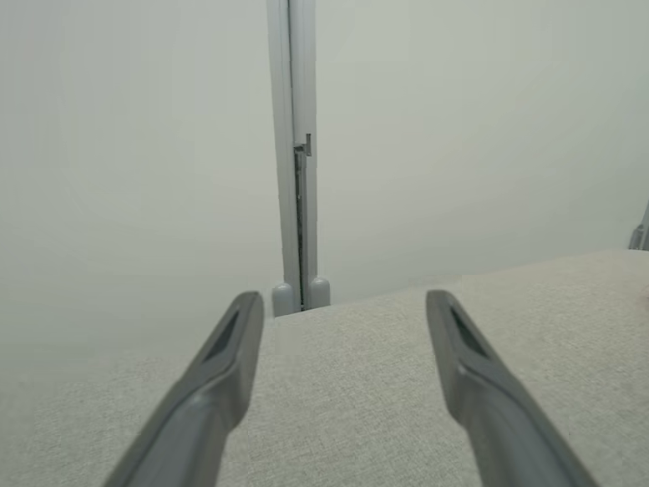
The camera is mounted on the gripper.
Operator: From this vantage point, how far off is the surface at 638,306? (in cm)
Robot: 41.1 cm
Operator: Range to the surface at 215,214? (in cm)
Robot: 69.9 cm
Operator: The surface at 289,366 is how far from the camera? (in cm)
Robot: 34.2 cm
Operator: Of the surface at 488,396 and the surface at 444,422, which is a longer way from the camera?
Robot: The surface at 444,422
